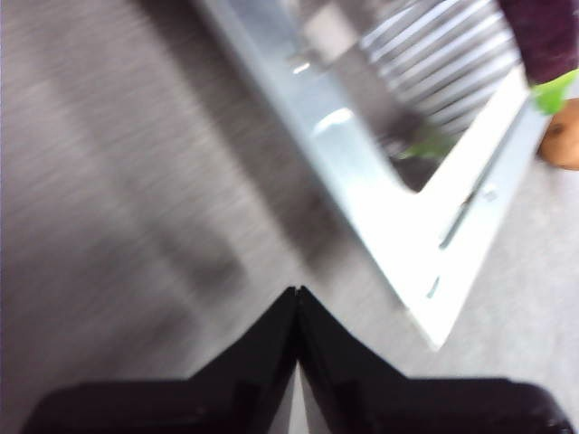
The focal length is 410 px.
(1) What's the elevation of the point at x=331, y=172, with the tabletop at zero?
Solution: 4.3 centimeters.
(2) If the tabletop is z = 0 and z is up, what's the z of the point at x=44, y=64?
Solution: 0.0 centimeters.
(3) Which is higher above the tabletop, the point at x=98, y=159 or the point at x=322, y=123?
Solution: The point at x=322, y=123.
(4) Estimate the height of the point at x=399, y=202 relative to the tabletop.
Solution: 4.4 centimeters.
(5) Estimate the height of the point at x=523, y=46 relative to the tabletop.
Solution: 7.8 centimeters.
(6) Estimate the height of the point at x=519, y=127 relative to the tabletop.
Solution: 4.6 centimeters.
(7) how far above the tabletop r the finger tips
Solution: 3.3 centimeters.
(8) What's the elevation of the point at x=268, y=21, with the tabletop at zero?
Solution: 4.4 centimeters.
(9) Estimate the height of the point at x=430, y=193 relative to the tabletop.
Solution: 4.1 centimeters.
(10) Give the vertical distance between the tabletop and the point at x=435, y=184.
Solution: 4.1 centimeters.
